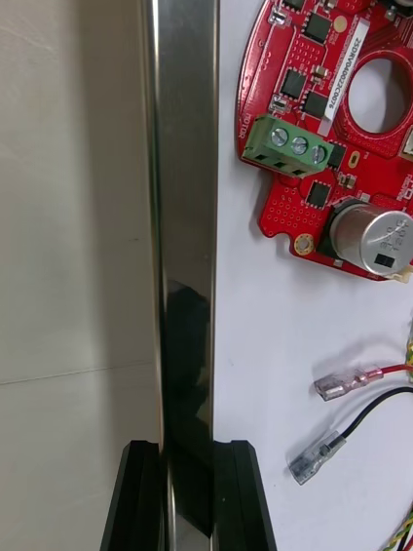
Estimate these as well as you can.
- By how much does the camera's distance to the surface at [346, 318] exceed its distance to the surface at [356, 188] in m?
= 0.024
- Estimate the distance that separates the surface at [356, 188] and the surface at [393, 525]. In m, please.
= 0.198
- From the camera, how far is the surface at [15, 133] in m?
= 0.094
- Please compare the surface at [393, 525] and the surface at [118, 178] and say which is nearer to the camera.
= surface at [118, 178]
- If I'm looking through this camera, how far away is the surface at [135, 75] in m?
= 0.098
